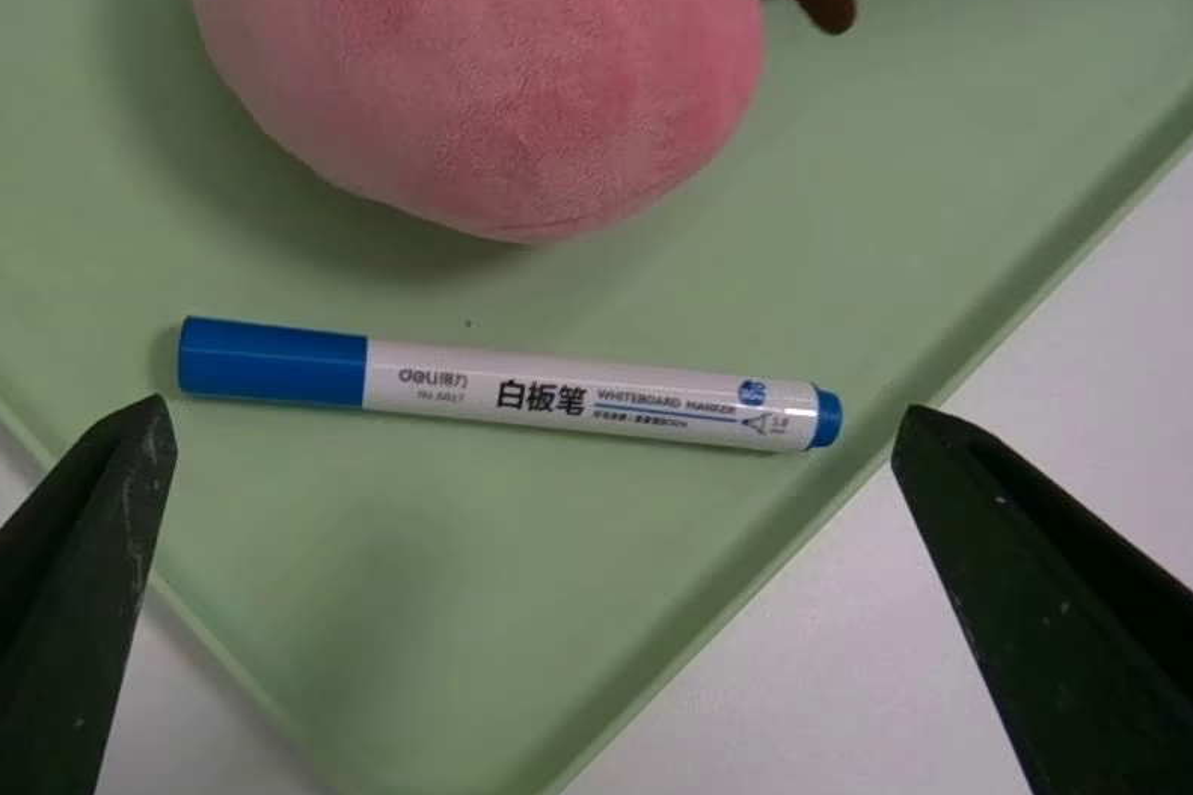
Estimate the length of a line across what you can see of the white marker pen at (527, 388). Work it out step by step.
Actual span ≈ 14.3 cm
Endpoints: (178, 354), (840, 419)
Apparent span = √((840 - 178)² + (419 - 354)²) = 665 px
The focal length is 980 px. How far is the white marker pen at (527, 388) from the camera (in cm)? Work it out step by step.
Distance from the camera = focal length · actual span / apparent span = 980 · 14.3 / 665 = 21.1 cm
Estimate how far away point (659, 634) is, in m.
0.218
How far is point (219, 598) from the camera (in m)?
0.208
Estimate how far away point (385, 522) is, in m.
0.214
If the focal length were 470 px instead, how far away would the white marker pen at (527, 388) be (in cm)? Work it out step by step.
Distance from the camera = focal length · actual span / apparent span = 470 · 14.3 / 665 = 10.1 cm
